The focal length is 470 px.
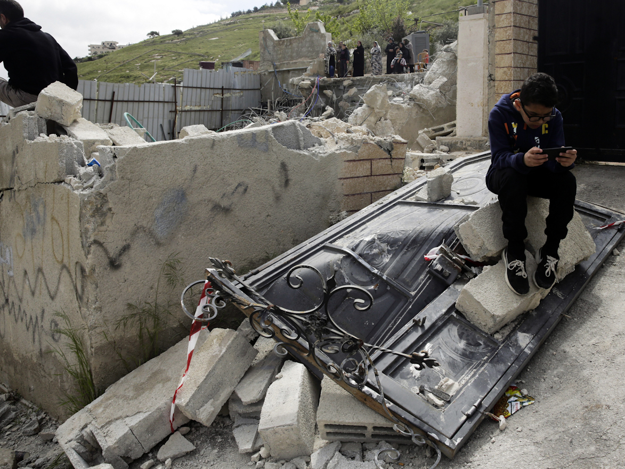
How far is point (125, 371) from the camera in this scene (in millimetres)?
3100

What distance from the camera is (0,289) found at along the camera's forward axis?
417cm

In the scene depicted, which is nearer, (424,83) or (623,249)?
(623,249)

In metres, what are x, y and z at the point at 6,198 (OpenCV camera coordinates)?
(-2.54, -0.30, 3.88)

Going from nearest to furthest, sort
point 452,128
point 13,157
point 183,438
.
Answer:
point 183,438, point 13,157, point 452,128

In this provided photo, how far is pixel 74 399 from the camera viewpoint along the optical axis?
314 cm

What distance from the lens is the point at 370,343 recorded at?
2660mm

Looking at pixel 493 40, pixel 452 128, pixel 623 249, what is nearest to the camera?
pixel 623 249

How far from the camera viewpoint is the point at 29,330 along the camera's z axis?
3.72 metres

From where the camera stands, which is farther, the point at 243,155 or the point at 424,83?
the point at 424,83

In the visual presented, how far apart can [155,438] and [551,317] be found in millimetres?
2297

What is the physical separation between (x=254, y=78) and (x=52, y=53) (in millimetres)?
11817

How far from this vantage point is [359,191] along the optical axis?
407cm

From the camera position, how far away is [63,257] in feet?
10.2

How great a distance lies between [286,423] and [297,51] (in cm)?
1625

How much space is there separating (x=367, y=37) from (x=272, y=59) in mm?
12245

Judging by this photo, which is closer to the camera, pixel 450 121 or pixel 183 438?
pixel 183 438

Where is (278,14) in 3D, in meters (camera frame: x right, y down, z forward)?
(-5.16, -33.27, 70.80)

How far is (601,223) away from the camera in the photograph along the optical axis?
329 centimetres

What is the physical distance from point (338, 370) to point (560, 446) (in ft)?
3.14

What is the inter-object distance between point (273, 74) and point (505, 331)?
15.0m

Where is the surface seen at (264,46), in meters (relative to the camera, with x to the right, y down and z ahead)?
(-1.78, -6.88, 17.14)

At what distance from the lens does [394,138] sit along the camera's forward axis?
4.20 meters
